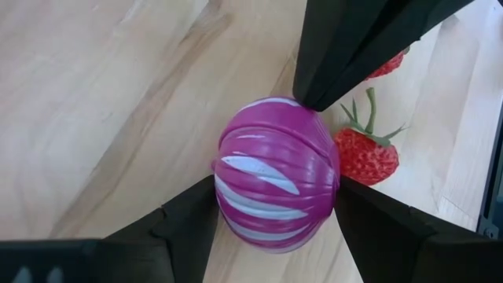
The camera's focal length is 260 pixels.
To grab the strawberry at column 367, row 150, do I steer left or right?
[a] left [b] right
b
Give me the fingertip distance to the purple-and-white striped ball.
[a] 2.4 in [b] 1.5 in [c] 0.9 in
b
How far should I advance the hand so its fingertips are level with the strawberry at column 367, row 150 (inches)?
0.3 in
